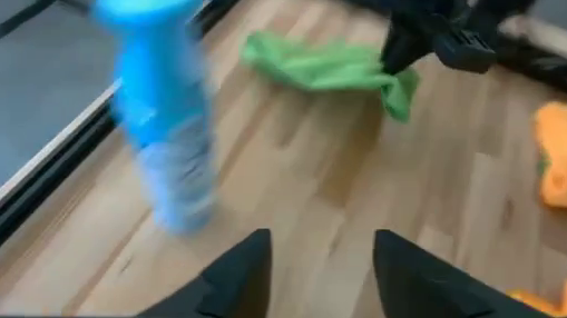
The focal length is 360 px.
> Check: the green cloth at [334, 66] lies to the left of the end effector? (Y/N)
N
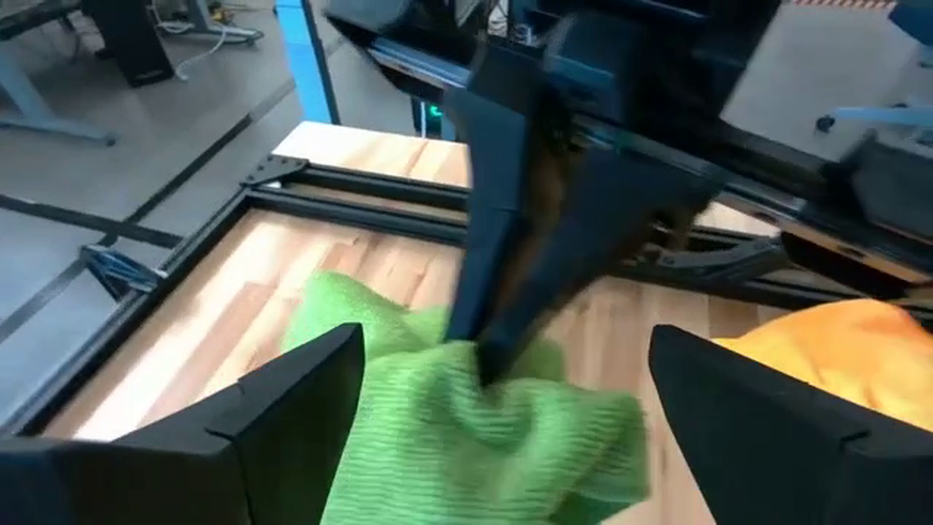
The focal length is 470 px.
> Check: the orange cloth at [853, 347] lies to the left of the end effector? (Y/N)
N
